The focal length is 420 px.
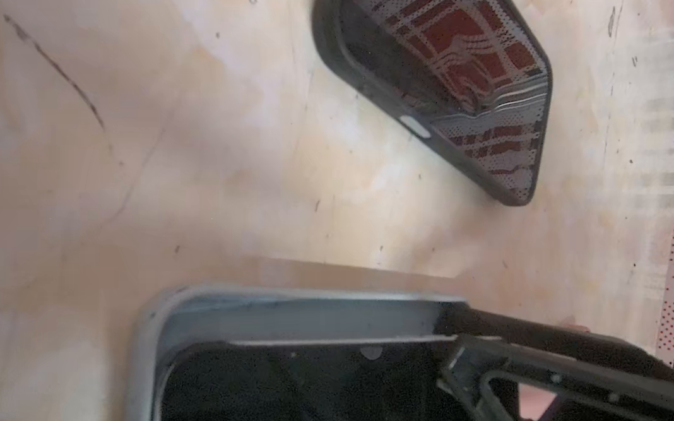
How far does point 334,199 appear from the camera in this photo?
14.2 centimetres

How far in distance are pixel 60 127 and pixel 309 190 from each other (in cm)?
6.9

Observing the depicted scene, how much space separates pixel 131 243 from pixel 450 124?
0.416ft

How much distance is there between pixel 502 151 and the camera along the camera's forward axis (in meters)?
0.204

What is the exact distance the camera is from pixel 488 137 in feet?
0.639

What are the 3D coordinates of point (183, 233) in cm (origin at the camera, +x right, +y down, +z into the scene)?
(-3.9, 0.6, 10.4)

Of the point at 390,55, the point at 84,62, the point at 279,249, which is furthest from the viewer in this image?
the point at 390,55

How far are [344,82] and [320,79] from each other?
0.035 ft

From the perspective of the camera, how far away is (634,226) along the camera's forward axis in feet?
1.450

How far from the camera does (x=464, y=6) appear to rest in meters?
0.177

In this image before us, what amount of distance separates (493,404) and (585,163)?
0.790ft

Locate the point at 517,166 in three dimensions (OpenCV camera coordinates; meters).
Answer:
(0.085, -0.018, 0.214)

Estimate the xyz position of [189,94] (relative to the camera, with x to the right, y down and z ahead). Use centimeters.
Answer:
(-3.6, -2.6, 10.6)

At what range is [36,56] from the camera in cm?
8.3

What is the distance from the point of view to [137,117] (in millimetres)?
97

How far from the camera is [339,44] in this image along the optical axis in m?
0.130

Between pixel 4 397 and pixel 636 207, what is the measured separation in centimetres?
51.2

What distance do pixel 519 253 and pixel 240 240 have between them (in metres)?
0.186

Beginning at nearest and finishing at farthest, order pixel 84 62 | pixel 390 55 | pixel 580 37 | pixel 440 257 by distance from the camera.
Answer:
1. pixel 84 62
2. pixel 390 55
3. pixel 440 257
4. pixel 580 37

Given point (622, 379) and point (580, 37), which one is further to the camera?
point (580, 37)

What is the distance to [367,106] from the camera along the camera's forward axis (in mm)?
153

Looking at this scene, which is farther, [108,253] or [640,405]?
[640,405]
